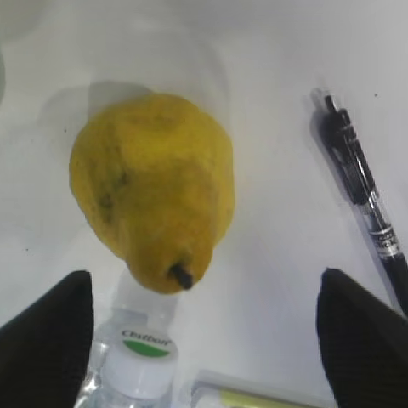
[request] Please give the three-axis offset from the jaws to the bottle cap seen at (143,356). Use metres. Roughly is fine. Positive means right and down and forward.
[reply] [-0.03, 0.06, 0.04]
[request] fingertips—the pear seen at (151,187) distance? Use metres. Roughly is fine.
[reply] 0.04
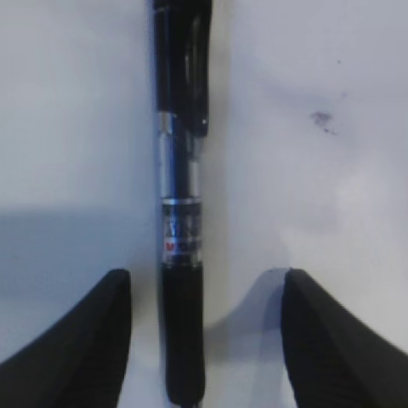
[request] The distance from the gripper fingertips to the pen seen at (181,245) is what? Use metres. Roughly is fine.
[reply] 0.02
